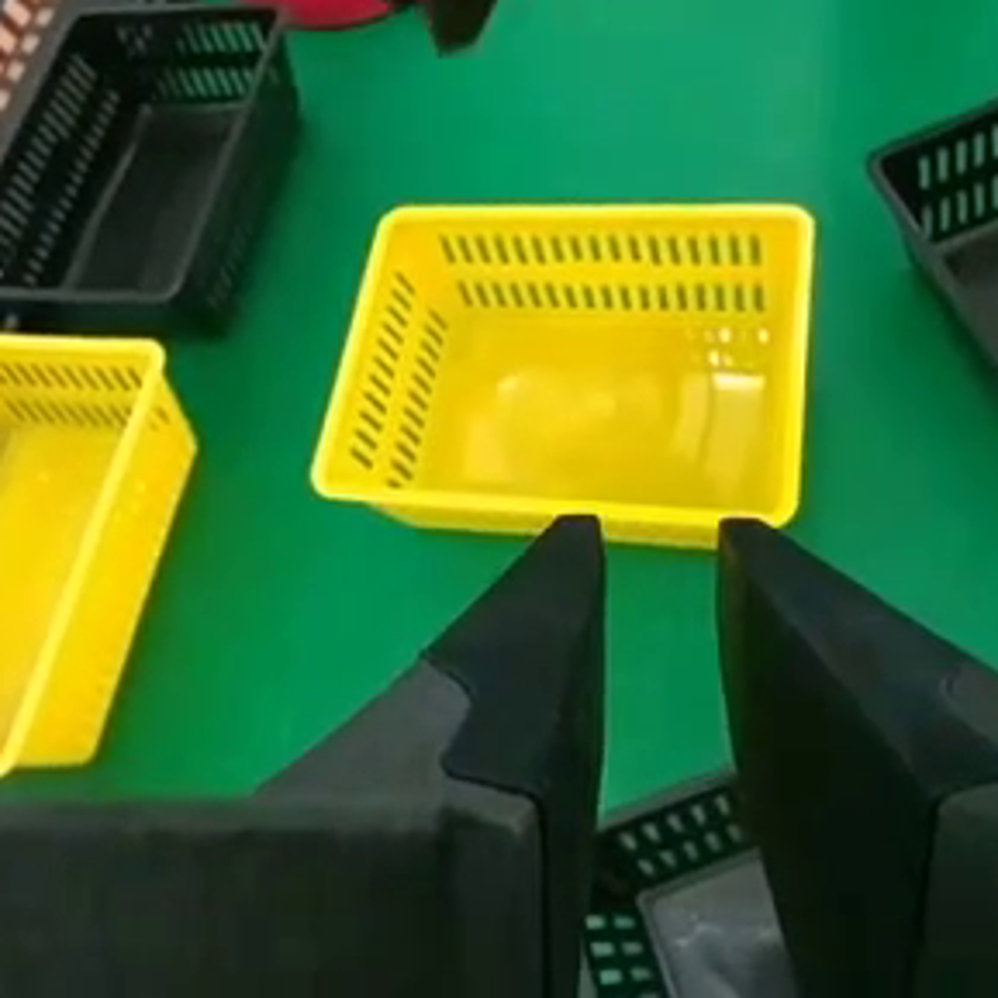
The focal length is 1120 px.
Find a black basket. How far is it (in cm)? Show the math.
Position in the image: (132, 181)
Opposite edges: (21, 118), (268, 215)
Size in the image = sqrt((268 - 21)^2 + (215 - 118)^2) = 265 px
Actual size: about 11.6 cm
Depth = focal length * actual size / size in the image = 1120 * 11.6 / 265 = 49.0 cm
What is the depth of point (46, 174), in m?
0.48
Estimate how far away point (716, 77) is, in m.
0.48
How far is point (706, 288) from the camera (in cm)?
40.3
